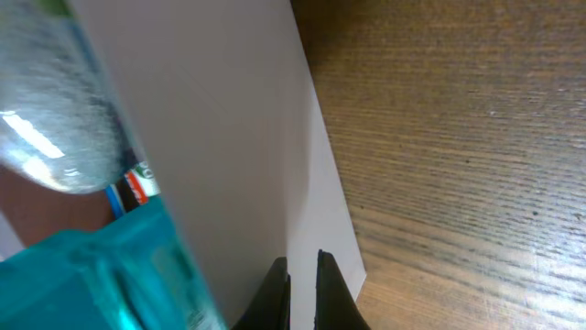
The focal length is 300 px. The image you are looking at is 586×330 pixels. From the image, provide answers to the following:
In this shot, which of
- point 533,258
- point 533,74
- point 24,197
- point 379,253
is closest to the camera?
point 533,74

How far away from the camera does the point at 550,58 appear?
97 millimetres

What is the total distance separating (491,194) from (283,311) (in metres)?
0.100

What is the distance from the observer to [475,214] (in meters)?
0.127

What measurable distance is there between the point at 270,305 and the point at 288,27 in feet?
0.358

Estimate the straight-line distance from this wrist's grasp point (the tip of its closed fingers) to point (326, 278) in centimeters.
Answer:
2.1

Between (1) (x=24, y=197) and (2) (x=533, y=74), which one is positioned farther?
(1) (x=24, y=197)

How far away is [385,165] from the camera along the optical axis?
0.453 feet

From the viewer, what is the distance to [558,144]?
0.341 ft

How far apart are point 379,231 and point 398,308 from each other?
0.051 m

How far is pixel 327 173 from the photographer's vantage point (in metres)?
0.147

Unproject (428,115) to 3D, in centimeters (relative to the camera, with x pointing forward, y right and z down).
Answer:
(12.1, 5.6, -2.0)

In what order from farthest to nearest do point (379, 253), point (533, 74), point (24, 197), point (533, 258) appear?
point (24, 197)
point (379, 253)
point (533, 258)
point (533, 74)

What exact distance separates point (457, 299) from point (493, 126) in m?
0.089

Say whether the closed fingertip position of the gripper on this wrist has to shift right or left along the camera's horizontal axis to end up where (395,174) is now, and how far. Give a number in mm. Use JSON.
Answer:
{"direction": "right", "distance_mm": 49}

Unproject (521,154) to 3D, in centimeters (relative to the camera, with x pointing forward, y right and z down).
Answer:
(11.0, 8.7, -0.4)

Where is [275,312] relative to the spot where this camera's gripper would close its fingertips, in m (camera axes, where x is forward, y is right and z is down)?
(-0.033, -0.003, -0.004)

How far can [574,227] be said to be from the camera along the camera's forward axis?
0.365 ft

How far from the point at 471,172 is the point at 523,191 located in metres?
0.019

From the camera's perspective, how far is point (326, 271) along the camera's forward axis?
8.0 cm

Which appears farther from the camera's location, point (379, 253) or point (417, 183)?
point (379, 253)

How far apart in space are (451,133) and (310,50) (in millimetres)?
69

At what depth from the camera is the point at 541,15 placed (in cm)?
9.4

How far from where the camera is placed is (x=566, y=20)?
0.092 meters

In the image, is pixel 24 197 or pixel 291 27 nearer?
pixel 291 27

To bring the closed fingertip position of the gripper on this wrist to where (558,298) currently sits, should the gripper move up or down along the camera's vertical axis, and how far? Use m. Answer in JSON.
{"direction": "down", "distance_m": 0.022}

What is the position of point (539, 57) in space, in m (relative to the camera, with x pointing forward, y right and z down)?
(0.098, 0.083, -0.035)
